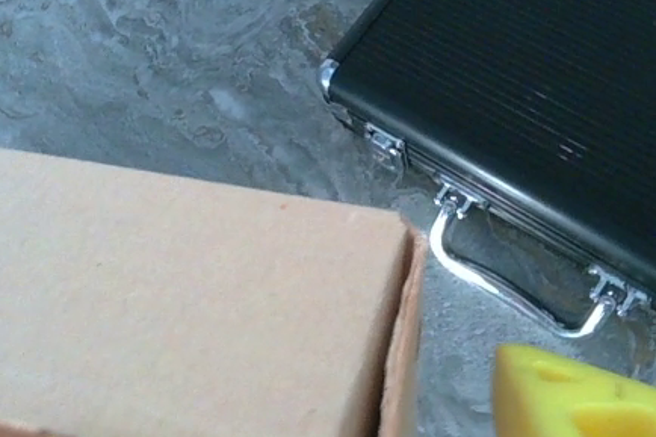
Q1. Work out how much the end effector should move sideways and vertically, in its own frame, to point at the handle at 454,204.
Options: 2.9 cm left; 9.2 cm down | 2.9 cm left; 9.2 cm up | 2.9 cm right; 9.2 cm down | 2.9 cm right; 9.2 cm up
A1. 2.9 cm right; 9.2 cm down

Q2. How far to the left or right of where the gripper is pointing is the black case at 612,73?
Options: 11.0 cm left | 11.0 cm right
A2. 11.0 cm right

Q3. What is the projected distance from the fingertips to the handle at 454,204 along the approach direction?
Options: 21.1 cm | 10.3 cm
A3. 21.1 cm

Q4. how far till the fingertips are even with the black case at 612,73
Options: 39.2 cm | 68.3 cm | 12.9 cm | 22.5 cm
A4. 22.5 cm

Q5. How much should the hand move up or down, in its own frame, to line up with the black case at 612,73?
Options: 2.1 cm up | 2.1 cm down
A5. 2.1 cm down

